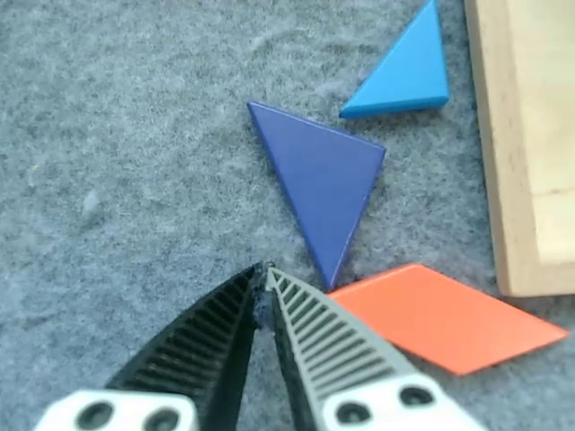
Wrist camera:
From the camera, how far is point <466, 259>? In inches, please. 5.1
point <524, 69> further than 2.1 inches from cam Yes.
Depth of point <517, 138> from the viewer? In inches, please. 4.8
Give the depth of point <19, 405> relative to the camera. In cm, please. 13.9
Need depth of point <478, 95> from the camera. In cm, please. 13.2
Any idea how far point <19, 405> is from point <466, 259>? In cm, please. 15.8
